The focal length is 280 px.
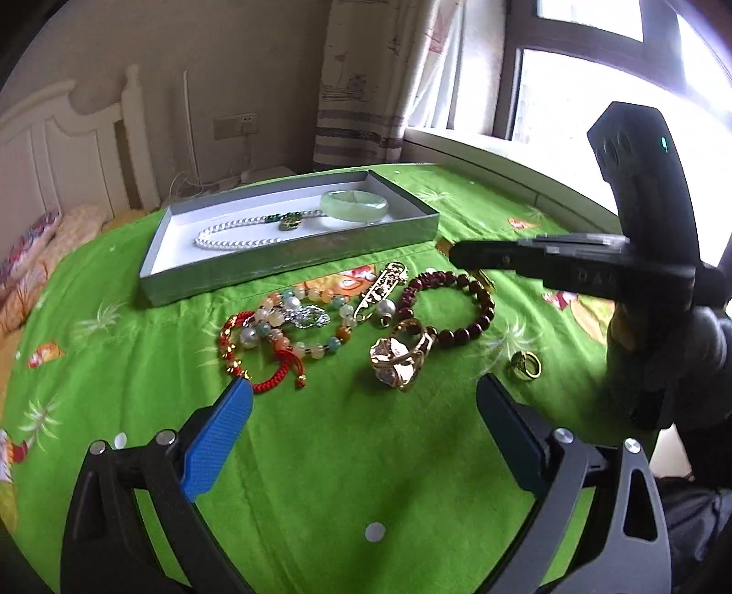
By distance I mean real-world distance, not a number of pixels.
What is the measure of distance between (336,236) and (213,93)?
983mm

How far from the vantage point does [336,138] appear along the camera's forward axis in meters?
0.768

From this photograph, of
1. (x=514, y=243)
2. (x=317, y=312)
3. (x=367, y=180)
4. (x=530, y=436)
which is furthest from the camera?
(x=367, y=180)

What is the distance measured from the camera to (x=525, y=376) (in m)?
0.167

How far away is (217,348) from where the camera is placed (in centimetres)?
17.2

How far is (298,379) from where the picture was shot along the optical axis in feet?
0.518

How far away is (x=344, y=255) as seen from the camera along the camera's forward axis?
25.5cm

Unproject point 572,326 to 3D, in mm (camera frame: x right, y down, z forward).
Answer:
(186, 23, 203)

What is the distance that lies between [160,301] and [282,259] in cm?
11.5

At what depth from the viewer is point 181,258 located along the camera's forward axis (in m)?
0.247

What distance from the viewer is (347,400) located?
15.4cm

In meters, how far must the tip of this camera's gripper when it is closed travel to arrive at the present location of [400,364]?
0.032

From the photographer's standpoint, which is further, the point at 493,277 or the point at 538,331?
the point at 493,277

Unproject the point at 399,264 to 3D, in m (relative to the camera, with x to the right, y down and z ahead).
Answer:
(0.030, -0.032, 0.243)

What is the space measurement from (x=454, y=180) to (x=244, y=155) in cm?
84.2

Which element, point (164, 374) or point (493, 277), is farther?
point (493, 277)

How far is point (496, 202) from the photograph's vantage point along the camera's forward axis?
414 millimetres

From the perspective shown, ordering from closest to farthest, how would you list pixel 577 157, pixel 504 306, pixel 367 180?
pixel 504 306, pixel 367 180, pixel 577 157

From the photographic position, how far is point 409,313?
19.8cm

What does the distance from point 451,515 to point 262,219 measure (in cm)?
32.5

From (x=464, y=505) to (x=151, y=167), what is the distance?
1176 mm

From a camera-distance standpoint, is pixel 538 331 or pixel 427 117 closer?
pixel 538 331

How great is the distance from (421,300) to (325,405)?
0.374ft

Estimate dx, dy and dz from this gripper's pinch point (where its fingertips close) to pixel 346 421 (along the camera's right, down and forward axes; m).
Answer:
(-0.010, 0.031, 0.013)

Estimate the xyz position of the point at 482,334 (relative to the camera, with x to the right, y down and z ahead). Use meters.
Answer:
(0.087, 0.025, 0.196)

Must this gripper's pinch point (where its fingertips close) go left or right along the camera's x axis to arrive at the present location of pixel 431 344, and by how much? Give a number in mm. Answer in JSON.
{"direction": "right", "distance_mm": 42}

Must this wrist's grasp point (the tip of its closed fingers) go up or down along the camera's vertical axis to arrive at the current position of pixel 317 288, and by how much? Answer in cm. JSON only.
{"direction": "up", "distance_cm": 4.5}
